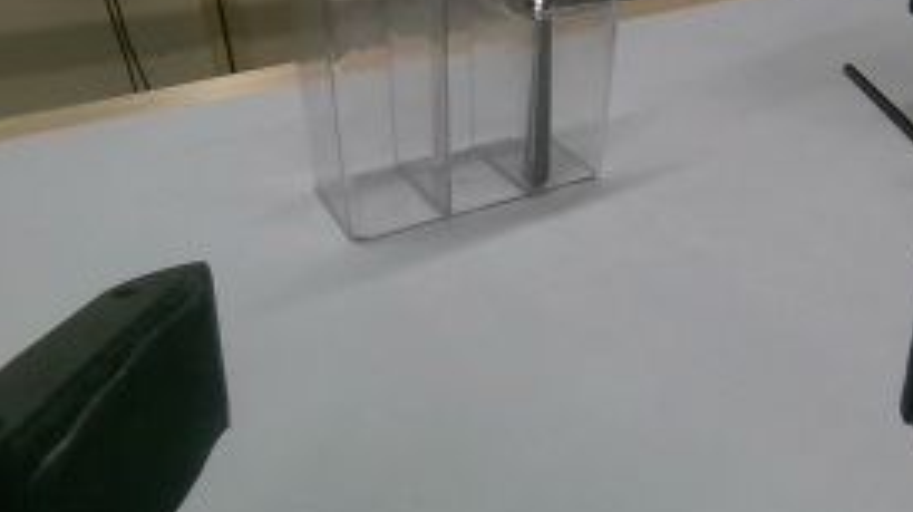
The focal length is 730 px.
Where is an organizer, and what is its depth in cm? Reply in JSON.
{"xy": [416, 28], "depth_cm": 26.3}
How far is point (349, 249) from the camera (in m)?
0.297
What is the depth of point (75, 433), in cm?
6.1
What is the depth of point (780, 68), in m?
0.475
